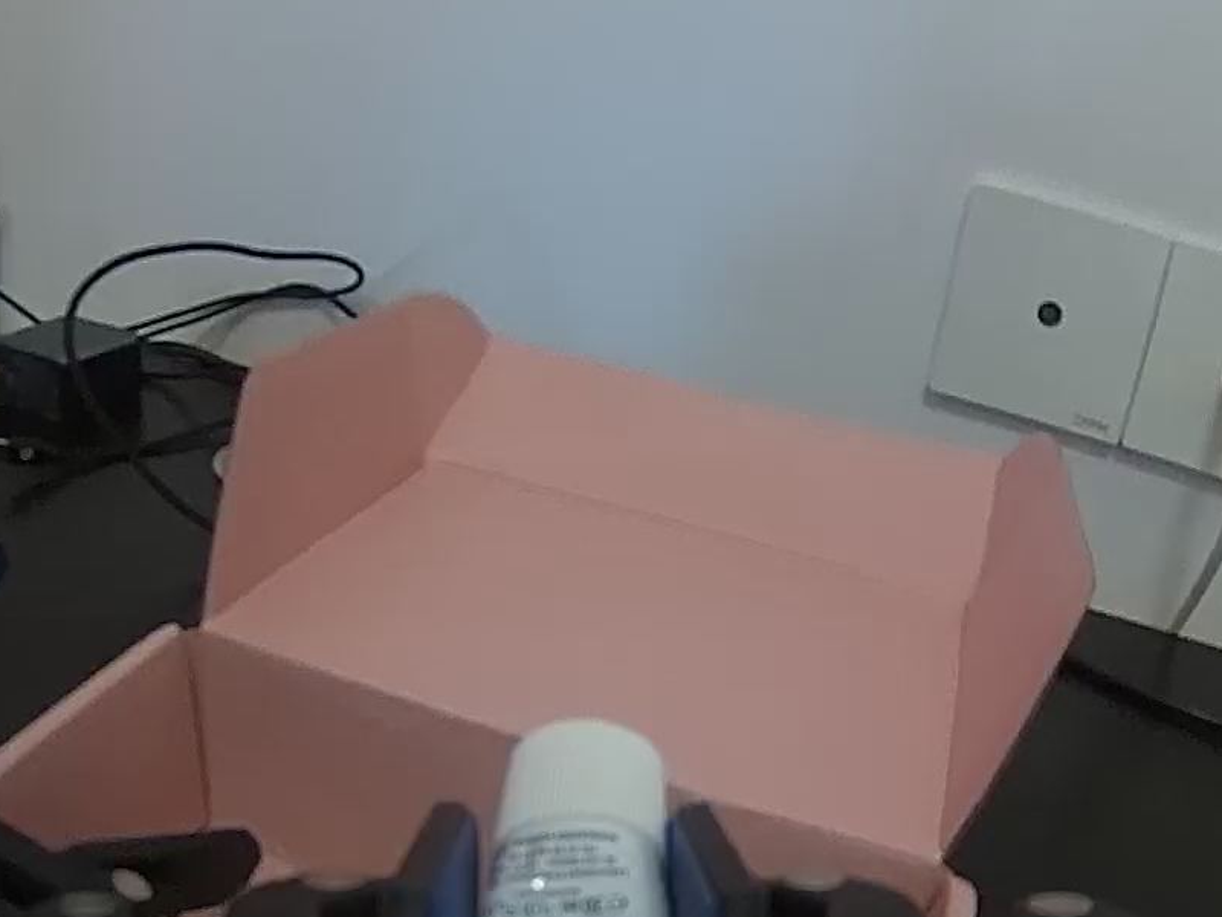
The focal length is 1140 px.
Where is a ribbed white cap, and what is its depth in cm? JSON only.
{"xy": [567, 766], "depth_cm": 14.6}
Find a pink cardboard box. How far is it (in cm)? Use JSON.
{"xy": [474, 538], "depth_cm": 29.1}
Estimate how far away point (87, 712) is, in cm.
21.3
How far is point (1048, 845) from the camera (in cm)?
29.9
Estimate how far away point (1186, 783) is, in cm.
33.5
